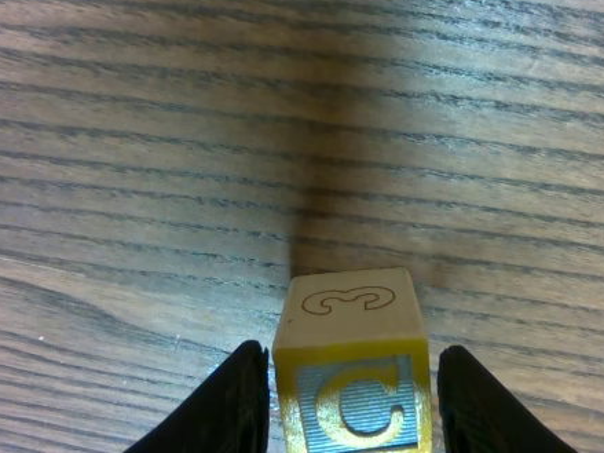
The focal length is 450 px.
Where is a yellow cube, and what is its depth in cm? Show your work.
Location: (351, 354)
Edge pixels: (276, 366), (428, 359)
Apparent size = √((428 − 276)² + (366 − 359)²) = 152 px
Real size ≈ 2.8 cm
Distance = focal length × real size / apparent size = 450 × 2.8 / 152 = 8.3 cm
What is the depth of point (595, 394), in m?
0.12
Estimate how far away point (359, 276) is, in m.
0.11
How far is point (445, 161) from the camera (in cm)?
10.5
